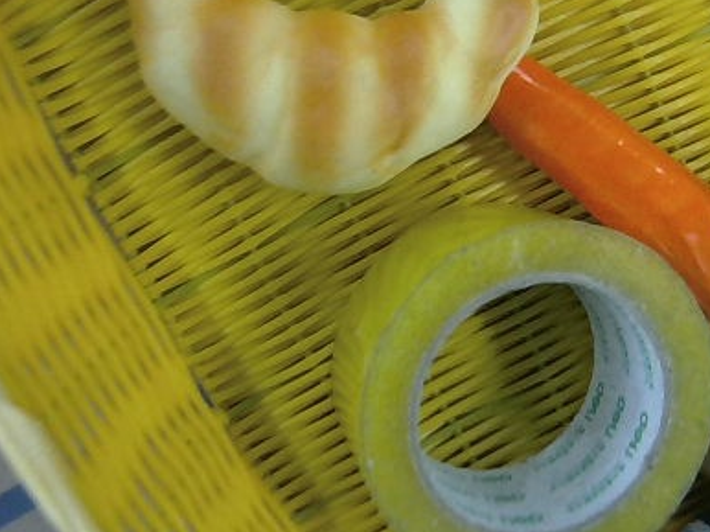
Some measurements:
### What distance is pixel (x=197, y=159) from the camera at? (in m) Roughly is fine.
0.27 meters

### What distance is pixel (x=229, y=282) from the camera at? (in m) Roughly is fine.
0.28 meters

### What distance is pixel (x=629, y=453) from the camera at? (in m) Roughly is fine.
0.27 meters

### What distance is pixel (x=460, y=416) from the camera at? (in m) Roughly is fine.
0.30 meters

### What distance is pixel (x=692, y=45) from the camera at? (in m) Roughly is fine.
0.29 meters

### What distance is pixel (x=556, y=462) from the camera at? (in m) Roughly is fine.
0.29 meters

